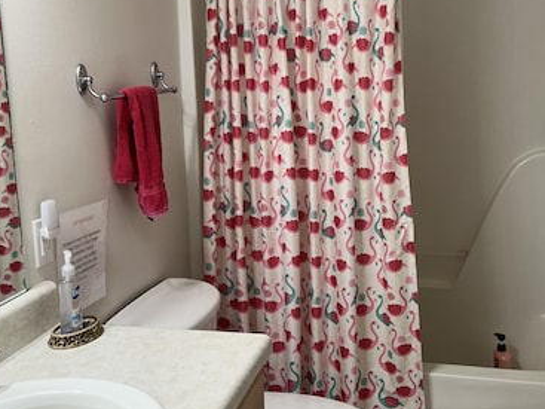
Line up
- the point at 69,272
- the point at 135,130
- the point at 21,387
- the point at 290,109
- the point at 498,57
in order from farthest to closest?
the point at 498,57, the point at 290,109, the point at 135,130, the point at 69,272, the point at 21,387

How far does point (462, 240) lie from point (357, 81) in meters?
1.25

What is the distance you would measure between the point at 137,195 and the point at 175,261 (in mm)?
398

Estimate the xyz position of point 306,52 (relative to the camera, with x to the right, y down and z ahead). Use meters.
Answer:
(0.11, -0.48, 2.05)

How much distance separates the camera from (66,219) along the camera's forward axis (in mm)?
1600

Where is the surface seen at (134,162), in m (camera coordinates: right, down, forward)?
(-0.37, -0.11, 1.79)

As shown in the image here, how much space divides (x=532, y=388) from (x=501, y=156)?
1106mm

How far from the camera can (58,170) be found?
157cm

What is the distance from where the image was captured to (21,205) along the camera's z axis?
4.83ft

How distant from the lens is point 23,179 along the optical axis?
4.84ft

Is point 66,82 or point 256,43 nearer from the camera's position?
point 66,82

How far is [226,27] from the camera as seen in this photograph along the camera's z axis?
2.11 meters

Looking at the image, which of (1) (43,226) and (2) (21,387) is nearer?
(2) (21,387)

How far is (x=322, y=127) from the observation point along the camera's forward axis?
6.83 ft

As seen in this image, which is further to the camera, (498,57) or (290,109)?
(498,57)

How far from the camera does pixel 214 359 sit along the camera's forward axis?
1.34m

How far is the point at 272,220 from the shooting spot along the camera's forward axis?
217 centimetres

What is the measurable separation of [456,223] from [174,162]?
4.65ft

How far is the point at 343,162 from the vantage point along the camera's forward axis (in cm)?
206

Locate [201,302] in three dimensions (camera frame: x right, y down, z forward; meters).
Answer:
(-0.20, 0.28, 1.93)

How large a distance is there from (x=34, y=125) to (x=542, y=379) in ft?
5.71

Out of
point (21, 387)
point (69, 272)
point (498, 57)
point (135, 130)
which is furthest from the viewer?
point (498, 57)

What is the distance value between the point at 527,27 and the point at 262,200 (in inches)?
57.0
